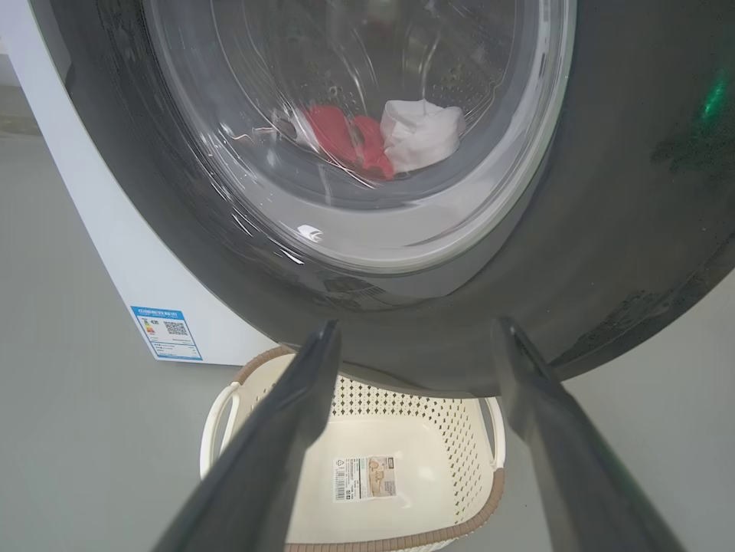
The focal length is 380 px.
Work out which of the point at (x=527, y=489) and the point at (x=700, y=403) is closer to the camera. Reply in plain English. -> Weighing the point at (x=527, y=489) against the point at (x=700, y=403) for camera distance, the nearer is the point at (x=527, y=489).
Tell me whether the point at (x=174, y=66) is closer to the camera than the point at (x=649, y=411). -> Yes.
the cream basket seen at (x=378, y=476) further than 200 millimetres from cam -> Yes.
